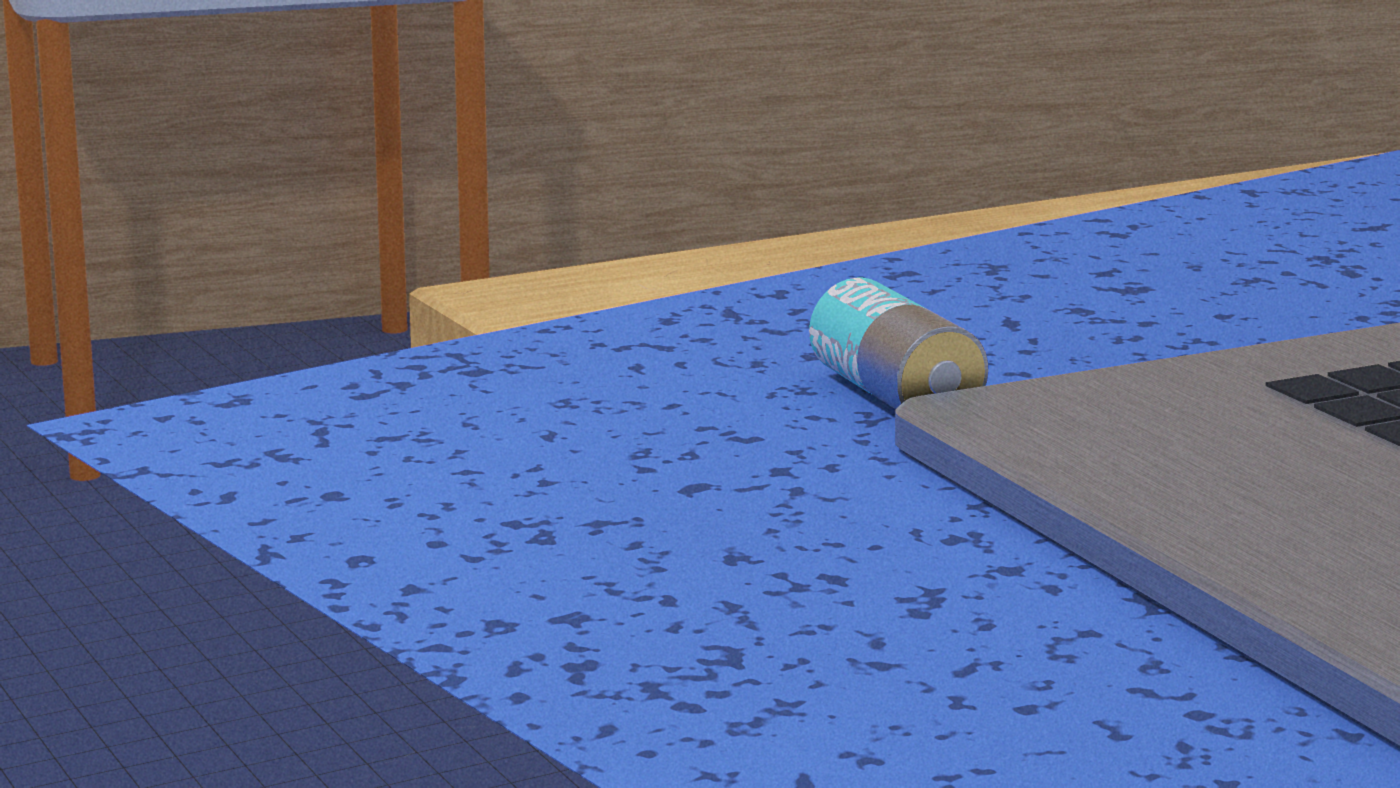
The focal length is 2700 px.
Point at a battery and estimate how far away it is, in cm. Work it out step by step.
Position in the image: (893, 343)
Edge pixels: (873, 395), (922, 306)
Apparent size = sqrt((922 - 873)^2 + (395 - 306)^2) = 102 px
Actual size: about 2.6 cm
Depth = focal length * actual size / apparent size = 2700 * 2.6 / 102 = 68.8 cm
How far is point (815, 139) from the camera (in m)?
3.16
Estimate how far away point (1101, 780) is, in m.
0.49
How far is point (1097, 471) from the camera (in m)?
0.61
